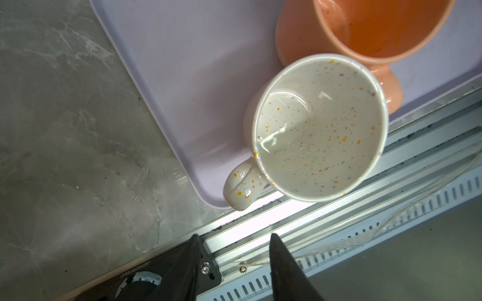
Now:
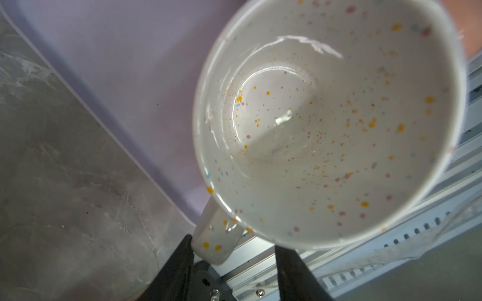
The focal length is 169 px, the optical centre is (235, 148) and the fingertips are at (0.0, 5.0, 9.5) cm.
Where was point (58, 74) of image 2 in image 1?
[122, 57]
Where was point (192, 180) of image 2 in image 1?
[207, 164]
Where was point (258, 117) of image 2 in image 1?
[268, 125]
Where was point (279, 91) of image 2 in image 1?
[286, 109]
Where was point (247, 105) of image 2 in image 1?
[262, 114]
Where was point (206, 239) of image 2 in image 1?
[241, 190]
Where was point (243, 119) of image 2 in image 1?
[258, 124]
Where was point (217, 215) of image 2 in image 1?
[250, 174]
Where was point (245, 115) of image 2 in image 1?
[260, 121]
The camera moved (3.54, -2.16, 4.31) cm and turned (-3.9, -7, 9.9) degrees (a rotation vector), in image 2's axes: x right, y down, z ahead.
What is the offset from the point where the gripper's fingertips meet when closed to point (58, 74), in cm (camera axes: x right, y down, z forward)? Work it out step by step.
Same point in image 1: (122, 57)
Lens distortion: small
Corrected for the turn = (122, 57) rotated by (3.9, 7, -9.9) degrees = (133, 68)
Parallax in x = 133 - 58 = 75 px
Pixels from centre = 133 - 235 = -102 px
Depth = (focal length * move right - pixels from centre * move ahead) / parallax = (169 * 3.54 - (-102) * 4.31) / 75 = (598.26 - (-439.62)) / 75 = 1037.88 / 75 = 13.8 cm
Right of the camera ≈ -14.5 cm
Down from the camera ≈ -5.7 cm
From the fingertips = (right, down, depth) - fingertips = (-14.5, -5.7, 13.8) - (0.0, 5.0, 9.5) = (-14.5, -10.7, 4.3) cm
If I closed now, would that point be between the fingertips? no
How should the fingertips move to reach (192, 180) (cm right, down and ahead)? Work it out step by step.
Same point in image 1: (207, 164)
Lens distortion: small
Corrected for the turn = (207, 164) rotated by (3.9, 7, -9.9) degrees = (230, 155)
Parallax in x = 230 - 192 = 38 px
Pixels from centre = 230 - 235 = -5 px
Depth = (focal length * move right - pixels from centre * move ahead) / parallax = (169 * 3.54 - (-5) * 4.31) / 38 = (598.26 - (-21.55)) / 38 = 619.81 / 38 = 16.3 cm
Right of the camera = (x - centre x) * depth / focal length = (192 - 235) * 16.3 / 169 = -4.1 cm
Down from the camera = (y - centre y) * depth / focal length = (180 - 148) * 16.3 / 169 = 3.1 cm
From the fingertips = (right, down, depth) - fingertips = (-4.1, 3.1, 16.3) - (0.0, 5.0, 9.5) = (-4.1, -1.9, 6.8) cm
If I closed now, would that point be between the fingertips? no
